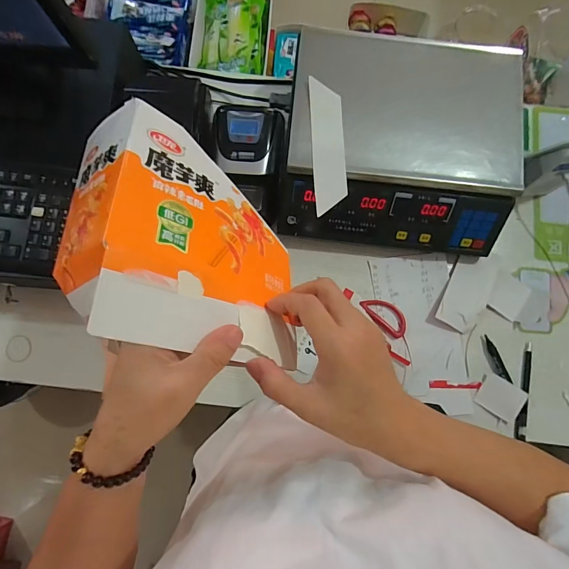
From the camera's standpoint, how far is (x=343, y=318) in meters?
0.25

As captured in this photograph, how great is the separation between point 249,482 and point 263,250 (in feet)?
0.61

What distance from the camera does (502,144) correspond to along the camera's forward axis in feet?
1.66

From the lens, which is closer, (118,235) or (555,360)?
(118,235)

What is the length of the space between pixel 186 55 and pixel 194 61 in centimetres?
2.0

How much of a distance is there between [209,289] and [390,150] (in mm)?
391

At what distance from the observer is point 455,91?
507mm

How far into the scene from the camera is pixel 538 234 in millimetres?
609

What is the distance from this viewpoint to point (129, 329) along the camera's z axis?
0.21 m

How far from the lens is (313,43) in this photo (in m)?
0.52

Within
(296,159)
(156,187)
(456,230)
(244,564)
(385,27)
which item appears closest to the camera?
(244,564)

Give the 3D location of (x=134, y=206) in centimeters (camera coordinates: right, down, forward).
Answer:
(-9.7, -5.0, 22.7)

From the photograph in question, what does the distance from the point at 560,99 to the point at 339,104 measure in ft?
1.71

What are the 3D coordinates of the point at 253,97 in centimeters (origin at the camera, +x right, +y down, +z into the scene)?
(-5.7, -34.2, 64.5)

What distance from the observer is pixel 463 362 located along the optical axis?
1.885 feet

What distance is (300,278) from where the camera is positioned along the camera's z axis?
1.971 feet

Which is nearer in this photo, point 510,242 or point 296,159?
point 296,159

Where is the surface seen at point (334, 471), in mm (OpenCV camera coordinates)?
(36, 134, 253)

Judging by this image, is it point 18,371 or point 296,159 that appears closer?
point 296,159

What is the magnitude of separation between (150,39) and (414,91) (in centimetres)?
53.6

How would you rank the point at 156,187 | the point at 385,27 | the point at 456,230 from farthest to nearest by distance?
the point at 385,27 → the point at 456,230 → the point at 156,187

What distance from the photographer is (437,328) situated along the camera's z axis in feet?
1.90

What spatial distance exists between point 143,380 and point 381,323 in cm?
43.8
